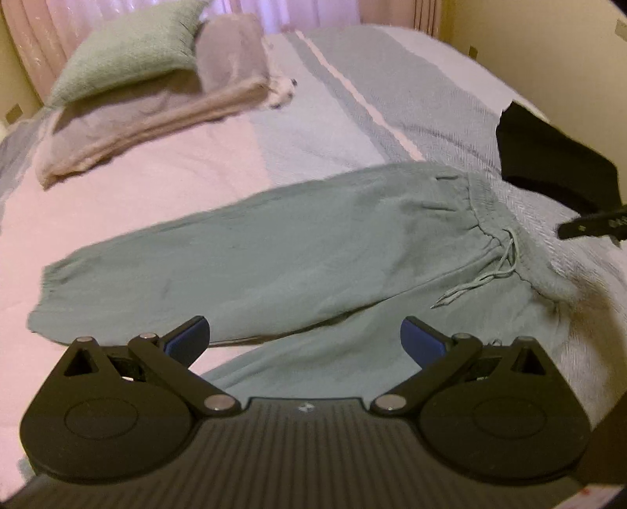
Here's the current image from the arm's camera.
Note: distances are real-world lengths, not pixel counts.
Operator: Could you work out the distance between point (236, 176) and point (339, 322)?
Robot: ~0.329 m
Operator: Work out how far point (376, 37) is from the camera's viewpoint.
Robot: ~0.875 m
Operator: Give me the depth of point (325, 188).
Robot: ~0.466 m
Operator: In this picture, how far from the camera is point (537, 122)?
Robot: ~0.491 m
